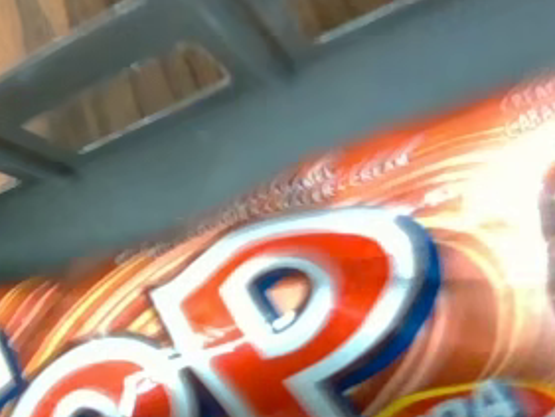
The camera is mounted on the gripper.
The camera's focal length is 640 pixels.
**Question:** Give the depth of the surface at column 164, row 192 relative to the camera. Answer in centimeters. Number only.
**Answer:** 9.5

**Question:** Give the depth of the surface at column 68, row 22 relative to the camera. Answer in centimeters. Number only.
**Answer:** 14.6

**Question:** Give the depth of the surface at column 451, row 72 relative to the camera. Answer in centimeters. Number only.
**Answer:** 9.0

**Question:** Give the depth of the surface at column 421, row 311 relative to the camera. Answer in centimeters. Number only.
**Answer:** 7.9

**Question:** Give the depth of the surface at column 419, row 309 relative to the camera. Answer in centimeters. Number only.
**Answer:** 7.9

